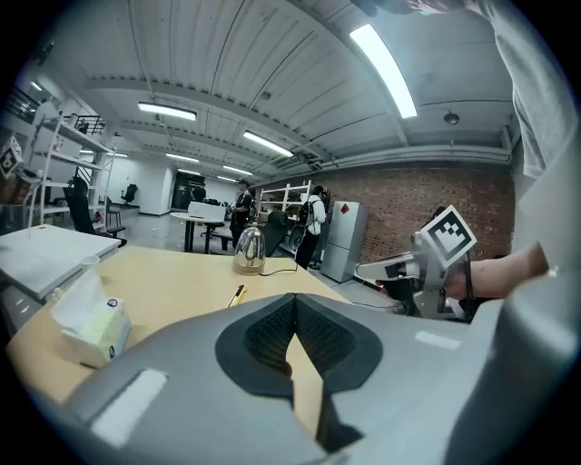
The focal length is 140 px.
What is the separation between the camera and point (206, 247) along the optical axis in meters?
2.36

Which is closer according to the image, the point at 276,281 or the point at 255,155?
the point at 276,281

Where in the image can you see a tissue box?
[91, 326]

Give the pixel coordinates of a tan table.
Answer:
(163, 282)

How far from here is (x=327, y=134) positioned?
2494mm

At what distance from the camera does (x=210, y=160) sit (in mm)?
4450

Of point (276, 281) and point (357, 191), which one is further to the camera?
point (357, 191)

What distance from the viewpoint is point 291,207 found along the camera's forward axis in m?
4.12

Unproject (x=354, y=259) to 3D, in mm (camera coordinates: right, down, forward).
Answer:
(1208, 607, 2557)

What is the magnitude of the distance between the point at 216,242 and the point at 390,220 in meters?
4.22

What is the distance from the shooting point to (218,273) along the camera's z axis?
1.764ft

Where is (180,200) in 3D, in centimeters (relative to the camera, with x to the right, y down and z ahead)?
(-463.0, -116.6, 461.8)

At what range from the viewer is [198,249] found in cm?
262.0

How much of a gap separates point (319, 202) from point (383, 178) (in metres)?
1.51

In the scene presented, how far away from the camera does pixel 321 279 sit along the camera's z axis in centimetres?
251.2

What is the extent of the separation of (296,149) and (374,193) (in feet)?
7.31

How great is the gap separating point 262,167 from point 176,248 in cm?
392.5

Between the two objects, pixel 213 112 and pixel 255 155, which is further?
pixel 255 155

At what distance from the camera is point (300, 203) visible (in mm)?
3434

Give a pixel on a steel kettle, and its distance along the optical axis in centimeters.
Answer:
(251, 252), 58.4 centimeters
